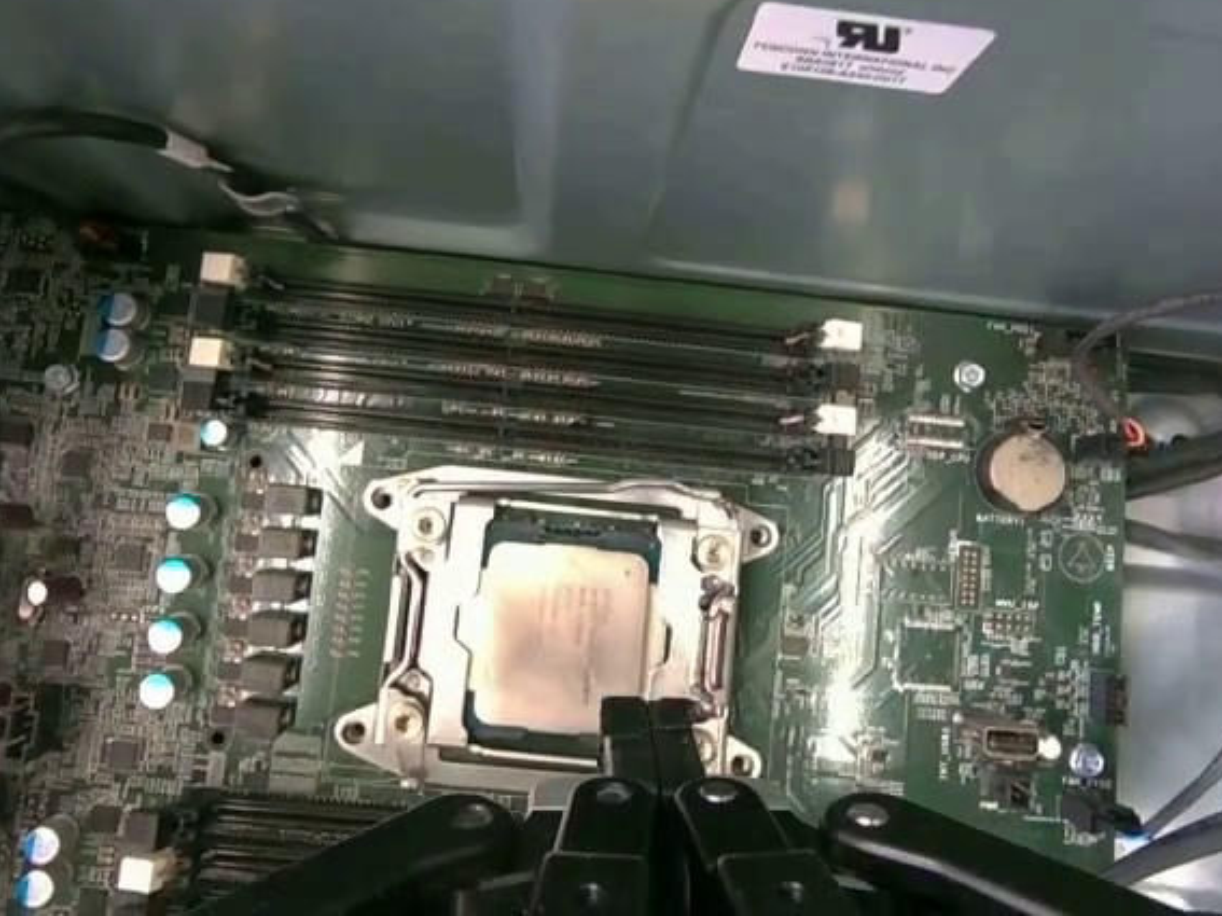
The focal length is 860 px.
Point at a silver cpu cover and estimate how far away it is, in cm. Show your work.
Pixel: (514, 634)
Edges: (391, 622), (731, 646)
Size in the image = √((731 - 391)² + (646 - 622)²) = 341 px
True size ≈ 8.1 cm
Distance from the camera = focal length · true size / size in the image = 860 · 8.1 / 341 = 20.4 cm
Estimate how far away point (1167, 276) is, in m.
0.188
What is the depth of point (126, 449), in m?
0.207
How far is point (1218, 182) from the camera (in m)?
0.138
